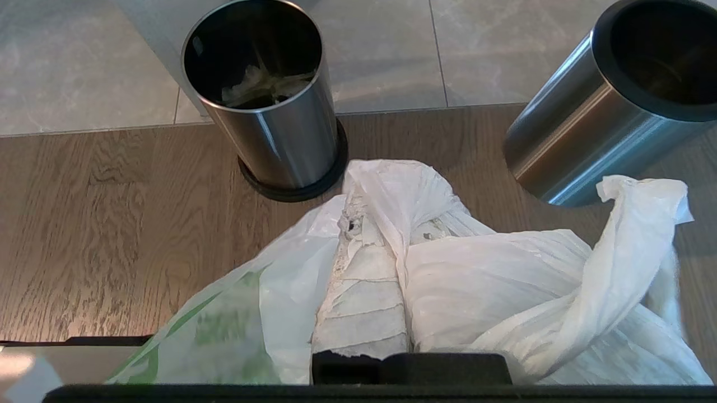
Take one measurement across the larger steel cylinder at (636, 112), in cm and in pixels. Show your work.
Real span ≈ 20.2 cm
Opposite edges: (568, 57), (678, 146)
Span in pixels = √((678 - 568)² + (146 - 57)²) = 141 px
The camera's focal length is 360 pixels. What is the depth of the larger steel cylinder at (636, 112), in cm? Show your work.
Distance = focal length × real span / span in pixels = 360 × 20.2 / 141 = 51.6 cm
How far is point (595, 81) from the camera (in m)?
0.514
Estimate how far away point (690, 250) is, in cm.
70.3
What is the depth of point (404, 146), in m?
0.771
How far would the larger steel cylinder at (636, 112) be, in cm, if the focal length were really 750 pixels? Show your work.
Distance = focal length × real span / span in pixels = 750 × 20.2 / 141 = 107.4 cm
